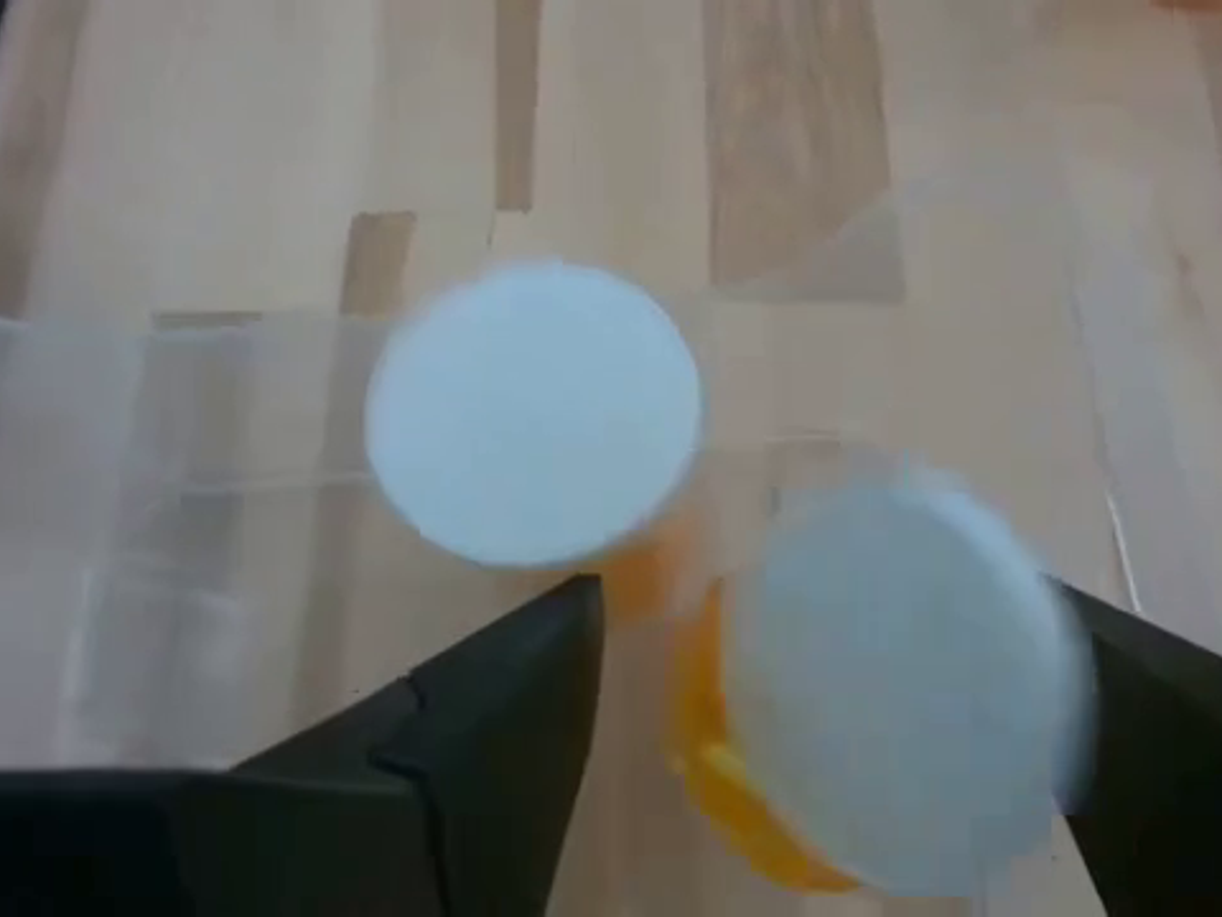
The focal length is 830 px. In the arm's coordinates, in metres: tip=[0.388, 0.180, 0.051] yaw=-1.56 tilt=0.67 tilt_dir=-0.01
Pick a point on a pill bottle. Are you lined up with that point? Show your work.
Pill bottle: pixel (892, 673)
Spot straight below the gripper: (809, 605)
Error right in the picture ≈ 0.008 m
Error up in the picture ≈ -0.010 m
Picture right, in the arm's axes = (cos(yaw), sin(yaw)) = (cos(-1.56), sin(-1.56)) = (0.011, -1.000)
Picture up, in the arm's axes = (-sin(yaw), cos(yaw)) = (1.000, 0.011)
Move = error right × picture right + error up × picture up = 0.008 × (0.011, -1.000) + (-0.010) × (1.000, 0.011) = (-0.010, -0.008) m
Goal = tip + move = (0.388, 0.180) + (-0.010, -0.008) = (0.378, 0.172) m
Length of the move = √((-0.010)² + (-0.008)²) = 0.013 m
Lined up (within 0.02 m)? 0.013 < 0.02, so yes
